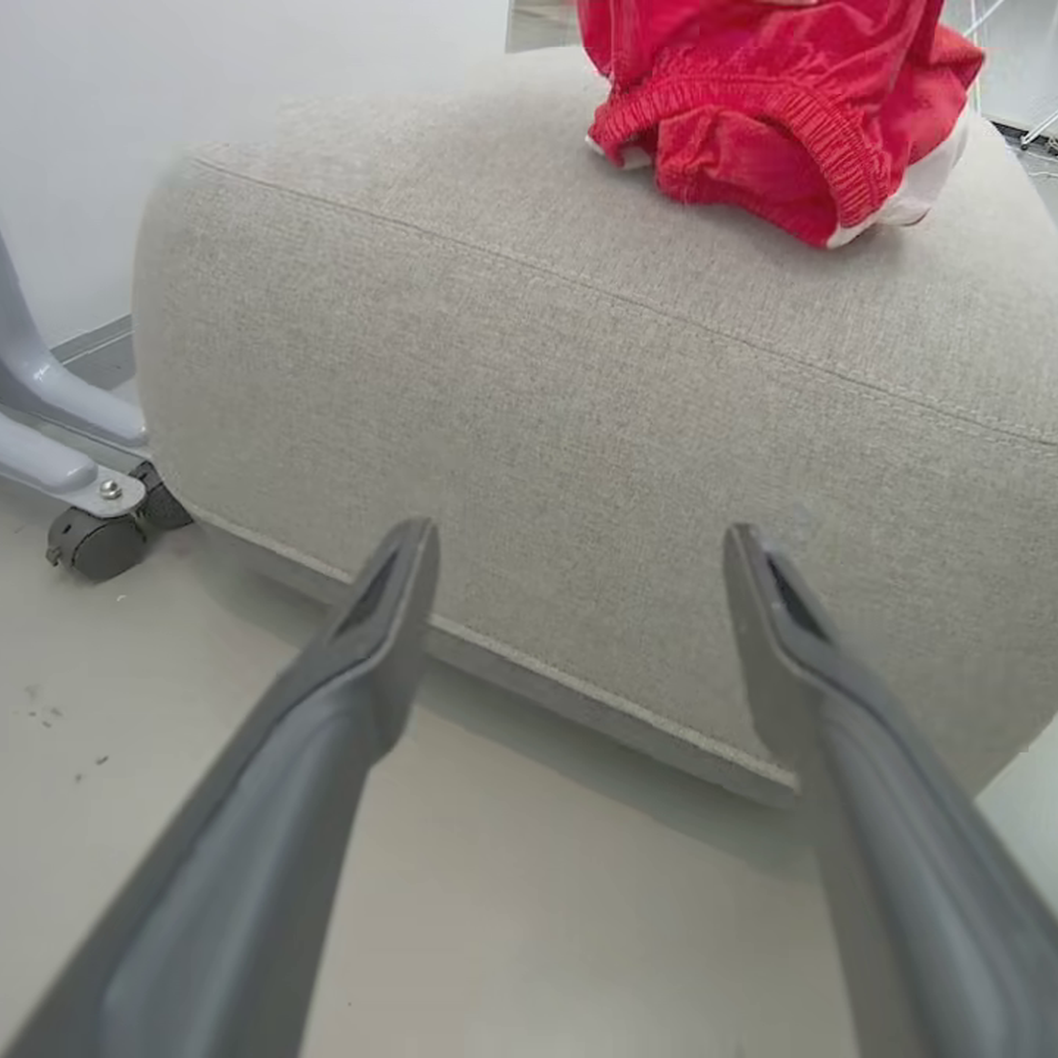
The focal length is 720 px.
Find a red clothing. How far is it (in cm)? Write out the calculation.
Location: (783, 105)
Opposite edges: (594, 123), (955, 123)
Size in the image = 955 - 594 = 361 px
True size ≈ 16.0 cm
Depth = focal length × true size / size in the image = 720 × 16.0 / 361 = 31.9 cm
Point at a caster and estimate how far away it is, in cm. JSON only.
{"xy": [97, 545], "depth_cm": 52.5}
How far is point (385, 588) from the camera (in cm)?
9.0
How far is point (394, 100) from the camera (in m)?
0.401
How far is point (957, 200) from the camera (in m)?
0.421
